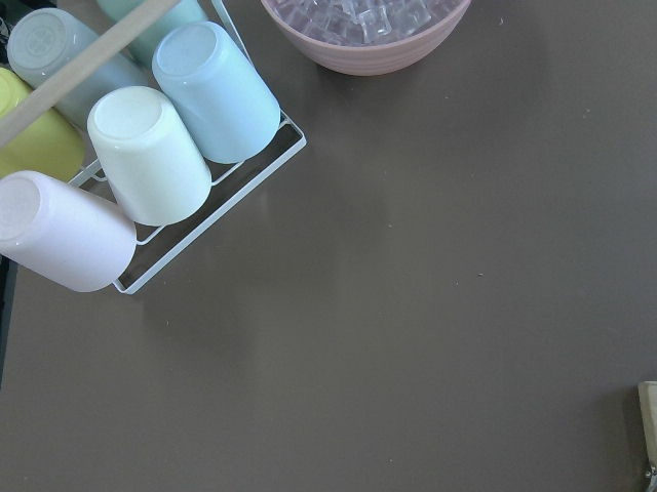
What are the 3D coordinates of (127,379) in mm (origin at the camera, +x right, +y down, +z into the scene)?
(-183, 120, 435)

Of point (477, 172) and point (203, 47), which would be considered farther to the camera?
point (477, 172)

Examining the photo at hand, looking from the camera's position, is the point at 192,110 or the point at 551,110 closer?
the point at 192,110

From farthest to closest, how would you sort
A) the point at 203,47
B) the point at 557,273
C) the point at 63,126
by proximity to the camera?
the point at 557,273 > the point at 63,126 > the point at 203,47

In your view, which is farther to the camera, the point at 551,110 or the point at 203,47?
the point at 551,110

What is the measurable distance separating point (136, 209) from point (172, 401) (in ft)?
0.591

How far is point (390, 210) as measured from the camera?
44.1 centimetres

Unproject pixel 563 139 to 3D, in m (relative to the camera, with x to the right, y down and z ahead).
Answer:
(0.214, -0.100, 0.435)

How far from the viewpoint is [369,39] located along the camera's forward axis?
0.406m

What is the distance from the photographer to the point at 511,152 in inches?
17.27

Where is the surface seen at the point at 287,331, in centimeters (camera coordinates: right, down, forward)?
(-3.7, 7.4, 42.7)

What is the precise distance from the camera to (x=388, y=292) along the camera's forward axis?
0.424 m

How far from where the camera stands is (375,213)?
442mm

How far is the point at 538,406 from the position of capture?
38.8 cm

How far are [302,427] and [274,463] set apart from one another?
0.037 m

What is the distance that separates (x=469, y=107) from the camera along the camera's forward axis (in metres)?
0.454

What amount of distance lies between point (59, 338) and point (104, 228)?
0.567 feet

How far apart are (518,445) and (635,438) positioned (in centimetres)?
9.0

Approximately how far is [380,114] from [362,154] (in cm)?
4.4

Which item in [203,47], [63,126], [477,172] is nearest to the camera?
[203,47]

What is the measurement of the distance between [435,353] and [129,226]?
27.0 centimetres

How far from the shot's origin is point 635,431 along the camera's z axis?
1.230ft

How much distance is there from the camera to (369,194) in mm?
447
